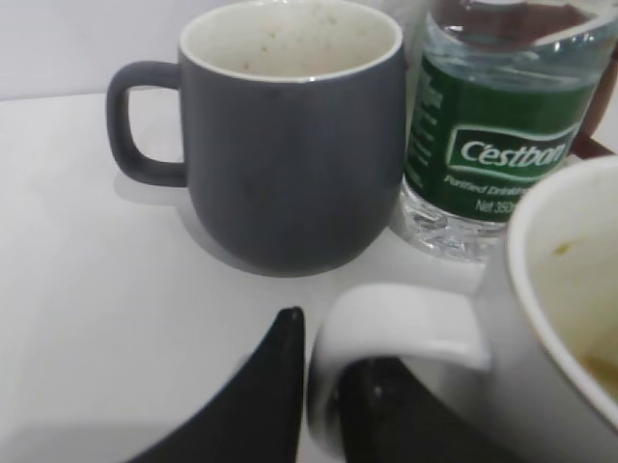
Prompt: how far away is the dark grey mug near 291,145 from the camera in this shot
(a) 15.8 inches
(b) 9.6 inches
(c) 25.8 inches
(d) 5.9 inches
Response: d

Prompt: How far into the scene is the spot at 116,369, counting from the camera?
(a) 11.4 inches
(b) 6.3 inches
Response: b

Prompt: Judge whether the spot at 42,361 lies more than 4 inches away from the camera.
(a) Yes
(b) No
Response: a

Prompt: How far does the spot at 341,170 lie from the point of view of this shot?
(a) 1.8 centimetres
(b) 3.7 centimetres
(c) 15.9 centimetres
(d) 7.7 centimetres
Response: c

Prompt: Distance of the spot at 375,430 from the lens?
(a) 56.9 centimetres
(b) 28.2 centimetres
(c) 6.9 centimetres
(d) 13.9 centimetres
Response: c

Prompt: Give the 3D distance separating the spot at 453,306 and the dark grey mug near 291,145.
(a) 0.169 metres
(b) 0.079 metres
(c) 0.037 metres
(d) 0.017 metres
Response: b

